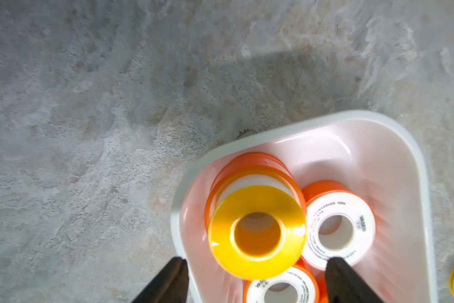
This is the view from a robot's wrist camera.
Lining the jaws up with the white storage box at [353, 147] requires a translation of 89 mm to the right and 5 mm up.
The forward offset of the yellow roll at [243, 235] from the gripper's fingertips along the tool axis is 29 mm.
The camera is separated from the white storage box at [353, 147] by 186 mm.
Laterally, the yellow roll at [243, 235] lies away from the gripper tips by 9 mm to the left.
